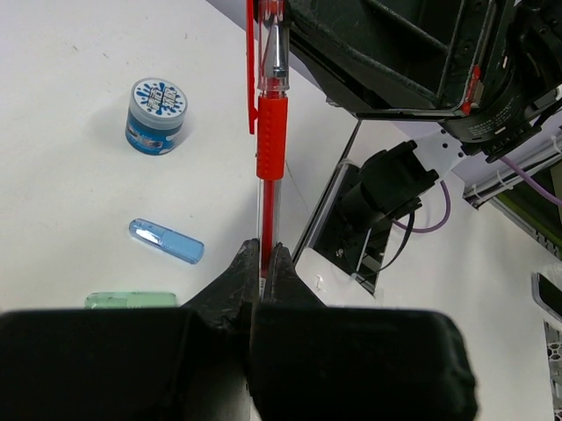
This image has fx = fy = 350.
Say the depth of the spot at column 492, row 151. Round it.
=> roughly 27 cm
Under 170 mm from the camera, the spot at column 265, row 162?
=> yes
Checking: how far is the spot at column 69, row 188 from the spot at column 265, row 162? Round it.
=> roughly 33 cm
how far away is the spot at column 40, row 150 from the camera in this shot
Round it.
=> roughly 38 cm
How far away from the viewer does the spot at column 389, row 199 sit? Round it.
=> roughly 43 cm
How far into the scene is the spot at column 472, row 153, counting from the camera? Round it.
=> roughly 29 cm
